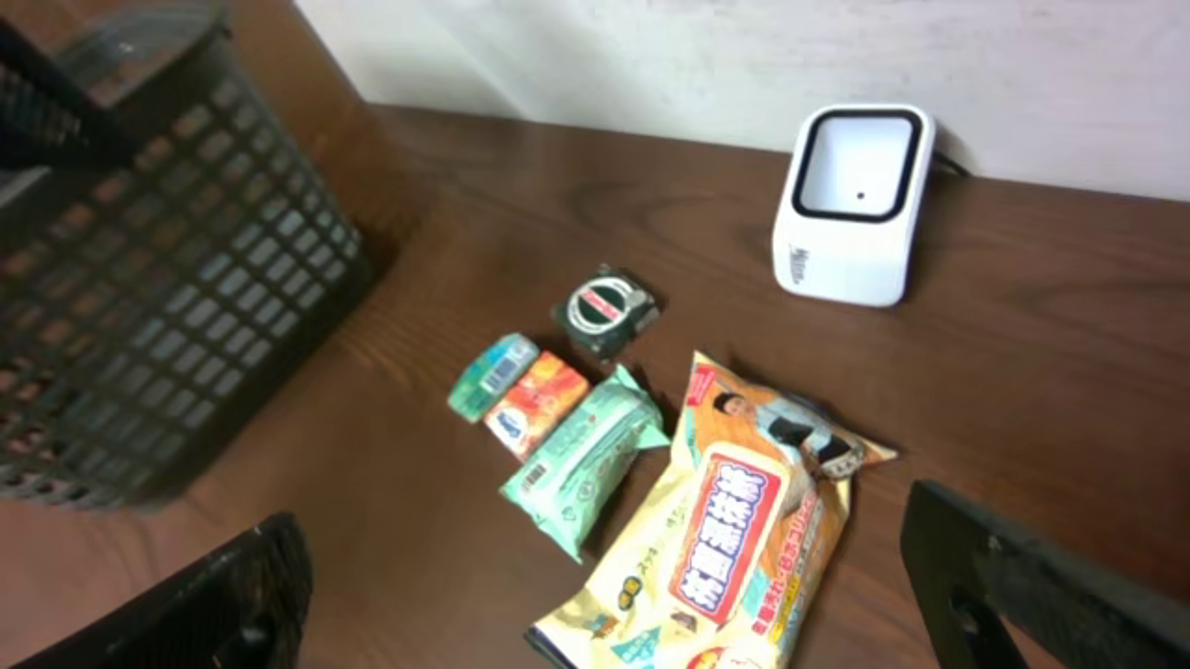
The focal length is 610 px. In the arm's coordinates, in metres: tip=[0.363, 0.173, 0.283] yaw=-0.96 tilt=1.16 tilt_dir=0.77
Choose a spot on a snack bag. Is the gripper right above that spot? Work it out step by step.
Snack bag: at (692, 601)
Spot straight below the gripper: below the image
Gap right in the image ≈ -0.029 m
Gap up in the image ≈ 0.064 m
Image right, in the arm's axes = (cos(yaw), sin(yaw)) = (cos(-0.96), sin(-0.96)) = (0.574, -0.819)
Image up, in the arm's axes = (-sin(yaw), cos(yaw)) = (0.819, 0.574)
Move = gap right * image right + gap up * image up = -0.029 * (0.574, -0.819) + 0.064 * (0.819, 0.574) = (0.036, 0.060) m
New position = tip + move = (0.363, 0.173) + (0.036, 0.060) = (0.399, 0.233) m
Distance to move = sqrt(0.036^2 + 0.060^2) = 0.070 m
Lined up (within 0.02 m)? 0.070 >= 0.02, so no
